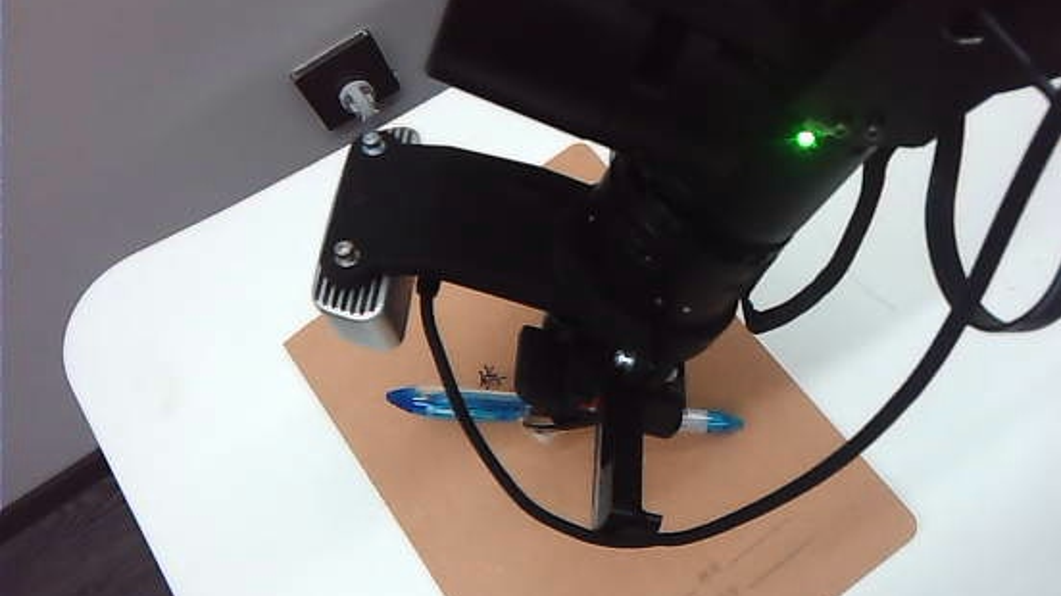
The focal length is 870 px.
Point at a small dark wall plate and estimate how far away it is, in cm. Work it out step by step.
Pixel: (348, 75)
Edges: (309, 106), (385, 60)
Span in pixels = √((385 − 309)² + (106 − 60)²) = 89 px
Actual span ≈ 8.9 cm
Distance from the camera = focal length × actual span / span in pixels = 870 × 8.9 / 89 = 87.0 cm
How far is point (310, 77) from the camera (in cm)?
85.5
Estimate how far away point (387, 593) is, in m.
0.385
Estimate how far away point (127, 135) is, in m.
0.803
